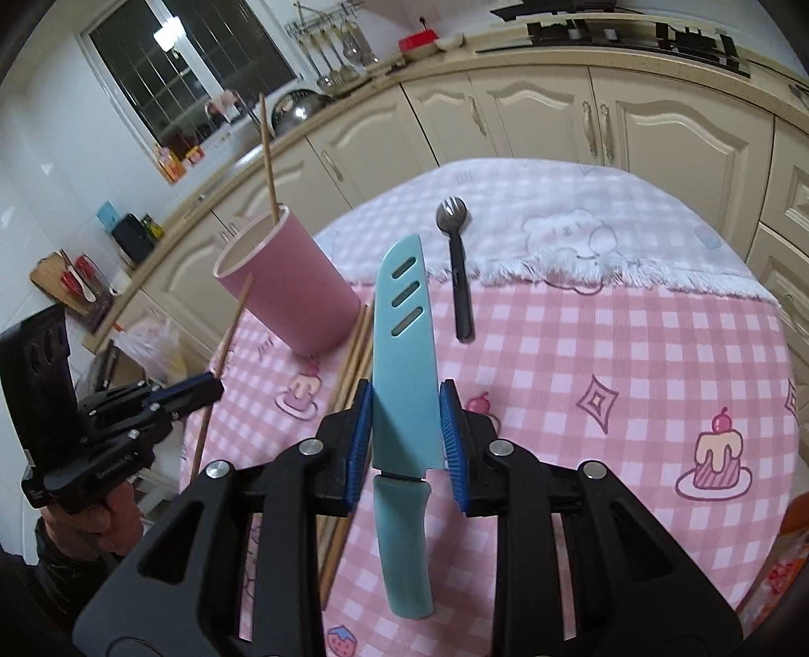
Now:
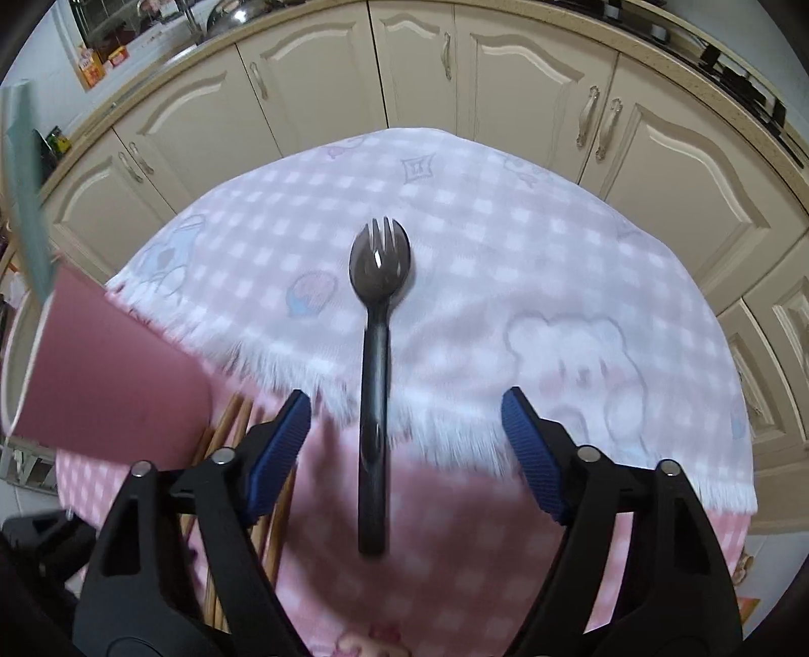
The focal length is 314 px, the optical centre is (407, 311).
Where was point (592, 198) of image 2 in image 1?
[565, 163]
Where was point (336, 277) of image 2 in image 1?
[430, 231]
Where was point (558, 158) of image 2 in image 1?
hidden
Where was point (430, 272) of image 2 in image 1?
[478, 215]
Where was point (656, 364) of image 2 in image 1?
[618, 219]
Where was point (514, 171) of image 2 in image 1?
[517, 163]
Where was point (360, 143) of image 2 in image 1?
[429, 175]
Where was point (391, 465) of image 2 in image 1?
[470, 291]
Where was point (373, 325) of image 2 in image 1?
[453, 239]
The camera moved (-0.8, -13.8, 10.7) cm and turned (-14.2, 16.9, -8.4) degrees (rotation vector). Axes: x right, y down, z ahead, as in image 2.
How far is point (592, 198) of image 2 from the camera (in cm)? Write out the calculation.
Match in image 1: (565, 163)
Lens distortion: too large to triangulate
Depth by eye ~ 17.7 cm
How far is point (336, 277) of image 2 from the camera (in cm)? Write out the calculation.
Match in image 1: (430, 231)
Lens distortion: small
Corrected for the turn = (430, 231) rotated by (14.2, -16.9, 8.4) degrees = (353, 136)
Disparity in y = 136 - 277 = -141 px
Pixels from centre = 136 - 311 = -175 px
Depth = (focal length * move down - pixels from centre * move ahead) / disparity = (314 * (-13.8) - (-175) * 10.7) / (-141) = (-4333.2 - (-1872.5)) / (-141) = -2460.7 / (-141) = 17.5 cm
